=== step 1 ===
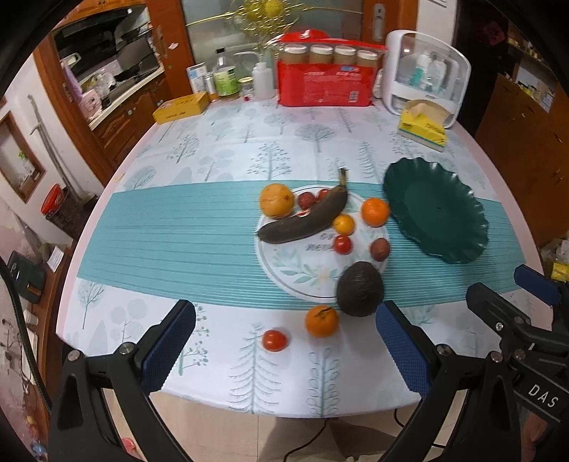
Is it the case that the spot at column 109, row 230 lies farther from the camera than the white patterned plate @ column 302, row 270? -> yes
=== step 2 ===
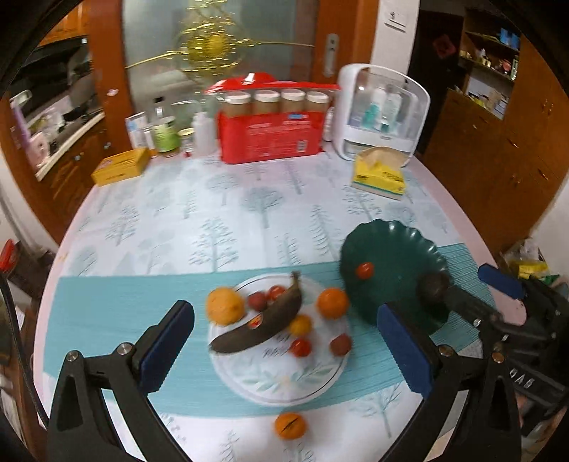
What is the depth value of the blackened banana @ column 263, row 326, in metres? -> around 0.260 meters
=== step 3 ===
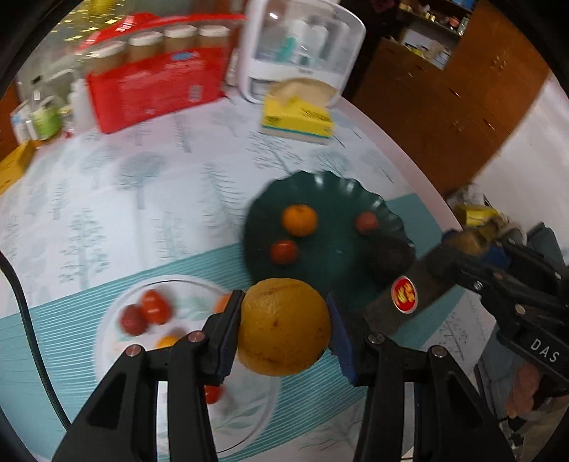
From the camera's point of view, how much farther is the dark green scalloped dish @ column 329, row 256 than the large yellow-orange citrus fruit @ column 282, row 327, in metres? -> around 0.177 meters
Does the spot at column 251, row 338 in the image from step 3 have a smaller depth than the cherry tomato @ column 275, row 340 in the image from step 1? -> yes
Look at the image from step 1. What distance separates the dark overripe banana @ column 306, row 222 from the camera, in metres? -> around 0.295 meters
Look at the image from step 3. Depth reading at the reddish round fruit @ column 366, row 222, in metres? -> around 0.275 meters
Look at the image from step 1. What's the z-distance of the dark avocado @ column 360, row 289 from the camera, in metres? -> around 0.221 meters
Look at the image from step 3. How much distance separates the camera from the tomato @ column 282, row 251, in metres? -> around 0.228 meters
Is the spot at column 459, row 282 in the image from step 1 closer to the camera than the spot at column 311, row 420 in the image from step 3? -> no
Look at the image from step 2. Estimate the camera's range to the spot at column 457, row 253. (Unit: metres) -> around 0.394 meters
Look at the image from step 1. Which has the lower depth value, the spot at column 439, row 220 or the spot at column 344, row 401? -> the spot at column 344, row 401
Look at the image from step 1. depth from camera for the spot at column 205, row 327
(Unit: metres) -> around 0.257 meters
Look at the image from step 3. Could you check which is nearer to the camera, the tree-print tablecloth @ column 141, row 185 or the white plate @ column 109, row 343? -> the white plate
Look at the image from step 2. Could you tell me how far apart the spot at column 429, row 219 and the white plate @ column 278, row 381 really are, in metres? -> around 0.492 meters
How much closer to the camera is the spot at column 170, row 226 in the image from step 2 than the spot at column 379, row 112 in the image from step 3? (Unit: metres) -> 1.205 meters
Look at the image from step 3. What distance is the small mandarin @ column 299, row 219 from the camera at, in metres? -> around 0.244 meters
